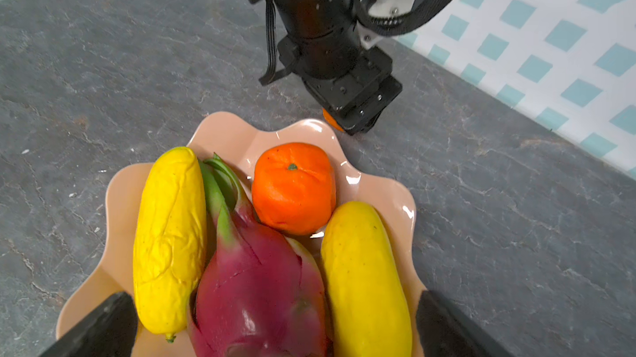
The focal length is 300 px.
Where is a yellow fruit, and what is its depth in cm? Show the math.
Pixel: (373, 333)
Endpoints: (330, 306), (405, 297)
Size in pixels = √((405 - 330)² + (306 - 297)²) = 76 px
True size ≈ 4.6 cm
Distance = focal length · true size / size in pixels = 300 · 4.6 / 76 = 18.2 cm
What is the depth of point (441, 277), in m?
0.278
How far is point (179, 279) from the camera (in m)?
0.198
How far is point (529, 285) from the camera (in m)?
0.281
